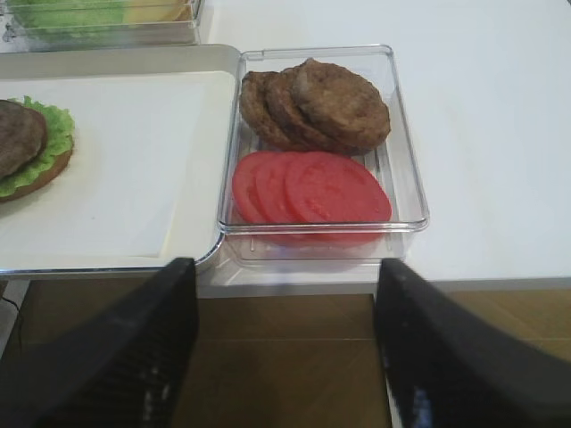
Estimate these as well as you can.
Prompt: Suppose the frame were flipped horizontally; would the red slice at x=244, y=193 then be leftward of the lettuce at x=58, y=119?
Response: yes

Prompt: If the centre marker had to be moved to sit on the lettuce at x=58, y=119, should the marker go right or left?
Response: left

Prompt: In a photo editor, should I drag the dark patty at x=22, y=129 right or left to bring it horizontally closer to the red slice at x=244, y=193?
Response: right

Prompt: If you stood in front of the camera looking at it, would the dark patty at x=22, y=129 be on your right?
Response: yes

